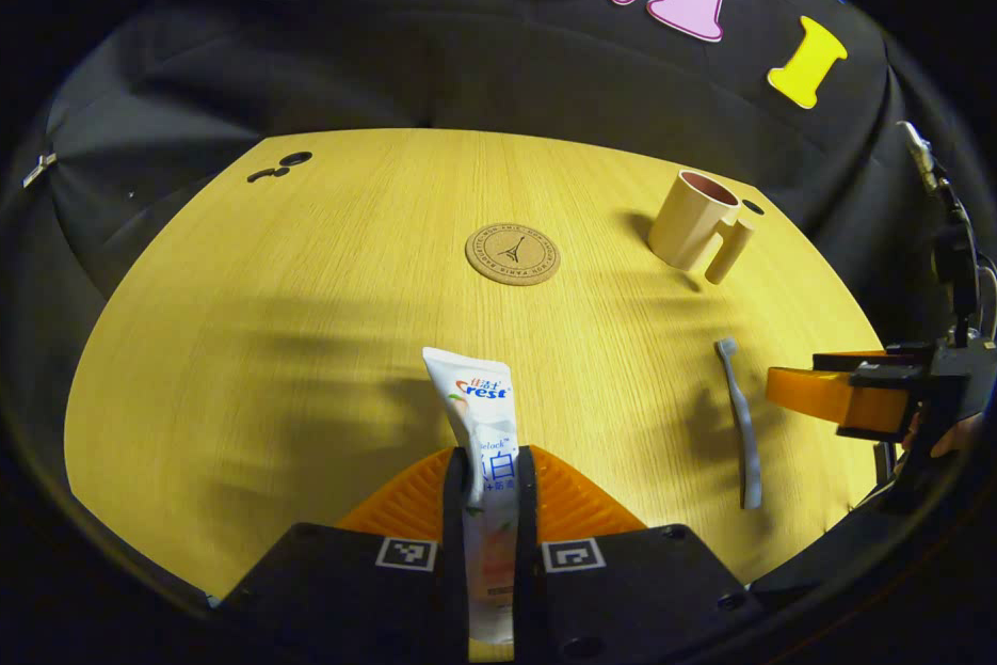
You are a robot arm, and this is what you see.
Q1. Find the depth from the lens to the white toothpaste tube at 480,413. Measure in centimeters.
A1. 13.0 centimeters

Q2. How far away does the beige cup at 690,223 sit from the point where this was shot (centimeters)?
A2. 30.2 centimeters

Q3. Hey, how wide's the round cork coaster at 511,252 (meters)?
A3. 0.091 meters

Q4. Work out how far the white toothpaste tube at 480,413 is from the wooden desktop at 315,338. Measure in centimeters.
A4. 17.2 centimeters

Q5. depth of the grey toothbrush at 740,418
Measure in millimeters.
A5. 225 millimeters

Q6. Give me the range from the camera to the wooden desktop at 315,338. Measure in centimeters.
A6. 23.6 centimeters

